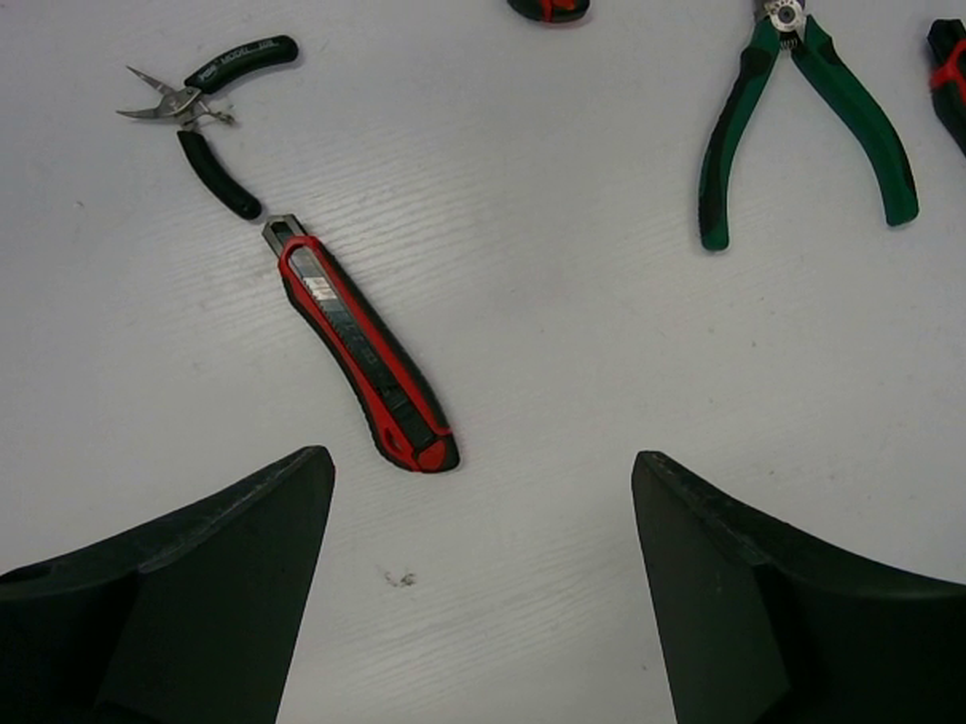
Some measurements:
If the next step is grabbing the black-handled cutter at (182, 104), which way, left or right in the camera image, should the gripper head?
left
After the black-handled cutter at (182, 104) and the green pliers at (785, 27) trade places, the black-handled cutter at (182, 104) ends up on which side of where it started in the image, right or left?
right
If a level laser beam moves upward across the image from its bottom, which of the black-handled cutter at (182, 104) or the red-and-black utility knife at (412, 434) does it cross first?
the red-and-black utility knife
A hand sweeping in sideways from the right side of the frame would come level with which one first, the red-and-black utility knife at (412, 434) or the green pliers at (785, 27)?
the green pliers
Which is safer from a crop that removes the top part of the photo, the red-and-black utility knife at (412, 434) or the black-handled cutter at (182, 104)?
the red-and-black utility knife
